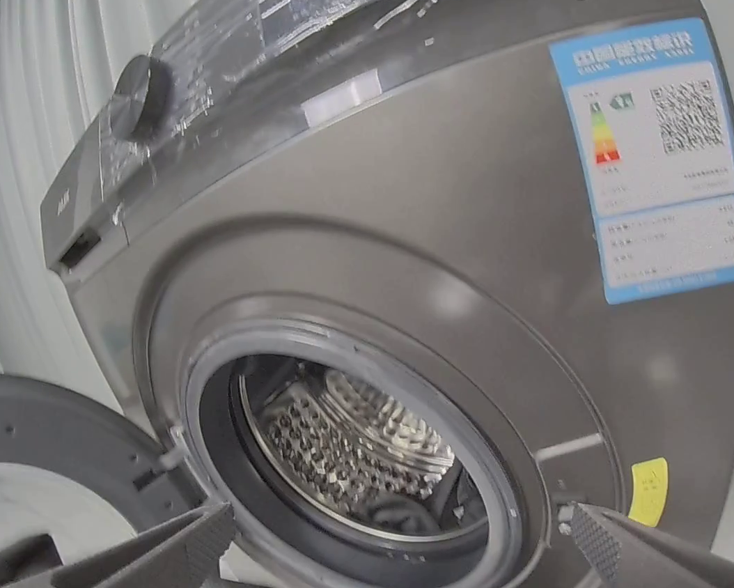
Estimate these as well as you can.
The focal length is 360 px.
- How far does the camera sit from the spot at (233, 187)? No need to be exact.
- 21 cm
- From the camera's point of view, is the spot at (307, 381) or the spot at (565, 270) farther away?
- the spot at (307, 381)
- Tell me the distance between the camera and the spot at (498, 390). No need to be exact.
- 18 cm
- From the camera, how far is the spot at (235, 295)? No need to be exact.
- 25 cm
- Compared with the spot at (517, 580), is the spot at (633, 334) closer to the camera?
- yes
